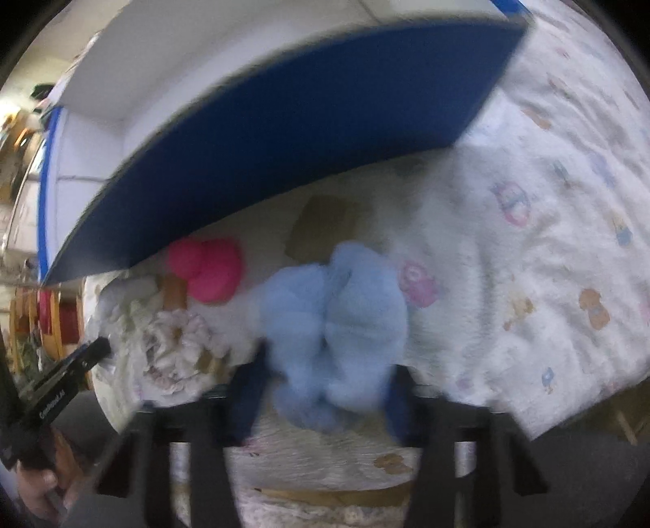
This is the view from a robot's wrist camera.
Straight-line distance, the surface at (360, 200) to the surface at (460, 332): 9 cm.
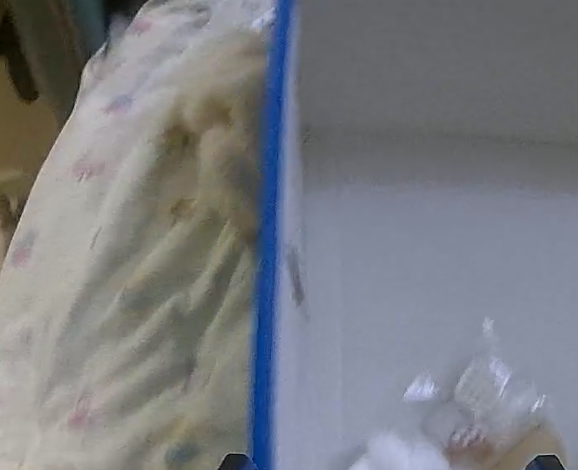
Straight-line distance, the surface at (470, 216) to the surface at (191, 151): 20 cm.
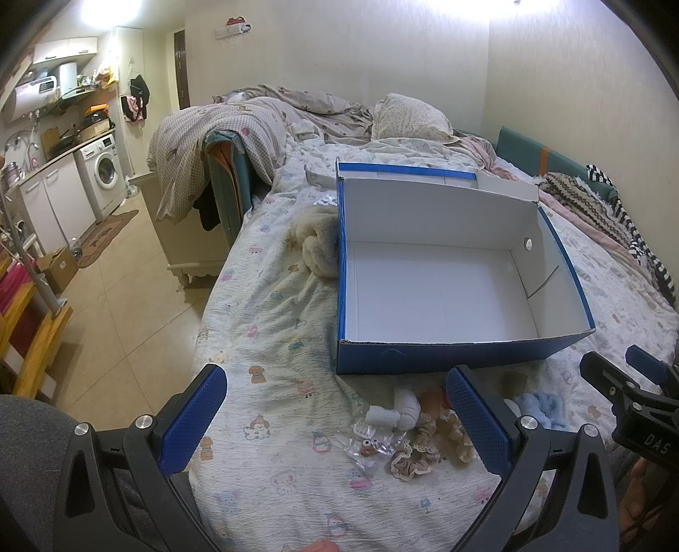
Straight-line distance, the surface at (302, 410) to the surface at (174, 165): 73 cm.
